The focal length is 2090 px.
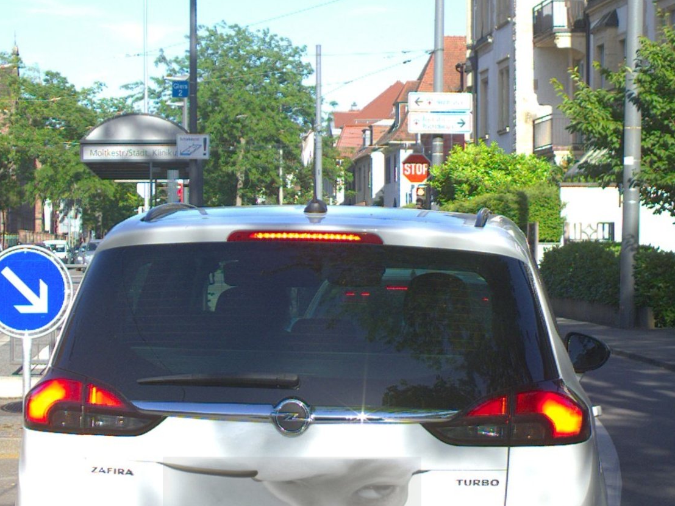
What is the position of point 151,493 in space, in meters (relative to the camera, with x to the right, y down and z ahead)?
(-0.53, 0.67, 5.88)

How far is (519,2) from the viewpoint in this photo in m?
70.6

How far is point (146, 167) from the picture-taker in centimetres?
3552

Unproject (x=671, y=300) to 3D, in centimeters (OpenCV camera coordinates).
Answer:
(546, 78, 3428)

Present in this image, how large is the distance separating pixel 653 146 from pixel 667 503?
22458 millimetres

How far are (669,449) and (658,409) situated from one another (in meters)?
3.58

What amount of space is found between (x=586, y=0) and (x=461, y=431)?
6206cm

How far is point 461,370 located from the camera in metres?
5.79

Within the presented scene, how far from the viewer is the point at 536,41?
67.0 metres

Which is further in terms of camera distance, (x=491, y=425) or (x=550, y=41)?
(x=550, y=41)

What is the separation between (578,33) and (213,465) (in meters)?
59.0

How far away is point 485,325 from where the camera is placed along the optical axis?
232 inches

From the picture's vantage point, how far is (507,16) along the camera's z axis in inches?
2920

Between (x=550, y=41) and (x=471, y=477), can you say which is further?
(x=550, y=41)

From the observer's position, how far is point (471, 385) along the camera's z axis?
5822mm

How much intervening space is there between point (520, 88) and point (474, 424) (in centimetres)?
6521

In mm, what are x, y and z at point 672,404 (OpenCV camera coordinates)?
(3220, 1452, 20194)

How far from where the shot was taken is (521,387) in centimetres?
580

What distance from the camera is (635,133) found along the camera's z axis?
35044mm

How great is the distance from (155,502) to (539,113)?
203 feet

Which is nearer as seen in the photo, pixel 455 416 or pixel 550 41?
pixel 455 416
